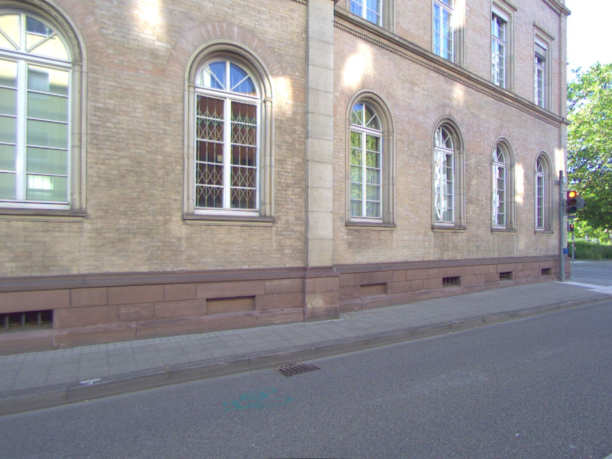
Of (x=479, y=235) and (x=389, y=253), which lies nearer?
(x=389, y=253)

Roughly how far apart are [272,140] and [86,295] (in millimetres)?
3718

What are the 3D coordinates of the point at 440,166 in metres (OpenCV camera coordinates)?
(3.87, -1.73, 10.82)

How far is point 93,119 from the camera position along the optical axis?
5425mm

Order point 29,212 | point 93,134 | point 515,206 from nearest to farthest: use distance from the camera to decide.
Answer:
point 29,212
point 93,134
point 515,206

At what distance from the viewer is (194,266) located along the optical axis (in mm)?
6018

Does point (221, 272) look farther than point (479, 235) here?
No

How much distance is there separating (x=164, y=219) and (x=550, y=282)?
40.7 ft

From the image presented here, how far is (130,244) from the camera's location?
18.3 feet

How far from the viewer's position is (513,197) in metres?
12.4

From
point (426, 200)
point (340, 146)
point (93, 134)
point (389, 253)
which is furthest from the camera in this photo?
point (426, 200)

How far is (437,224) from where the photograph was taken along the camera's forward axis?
32.1ft

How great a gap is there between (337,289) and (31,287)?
499 cm

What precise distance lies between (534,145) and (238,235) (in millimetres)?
12098

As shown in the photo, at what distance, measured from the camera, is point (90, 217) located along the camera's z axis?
17.6 ft

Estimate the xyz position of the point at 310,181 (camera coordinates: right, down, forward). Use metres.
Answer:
(0.07, -0.85, 6.91)

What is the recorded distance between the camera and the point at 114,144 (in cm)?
553

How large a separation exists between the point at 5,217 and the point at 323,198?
4.73m

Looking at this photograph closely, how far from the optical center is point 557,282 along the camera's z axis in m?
12.4

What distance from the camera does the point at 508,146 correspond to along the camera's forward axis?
12306 millimetres

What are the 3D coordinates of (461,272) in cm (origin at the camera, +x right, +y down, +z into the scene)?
(428, 115, 1035)

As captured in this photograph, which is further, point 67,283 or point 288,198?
point 288,198

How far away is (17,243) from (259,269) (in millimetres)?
3397
